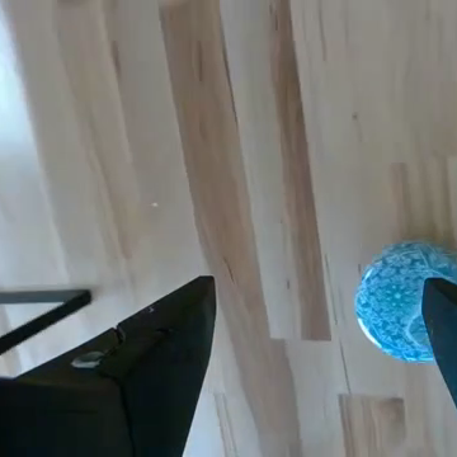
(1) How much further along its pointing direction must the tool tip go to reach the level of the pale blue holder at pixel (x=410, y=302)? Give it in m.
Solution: 0.100 meters
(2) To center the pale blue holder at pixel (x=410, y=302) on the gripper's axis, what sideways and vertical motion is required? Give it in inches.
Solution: right 2.3 inches and down 2.2 inches
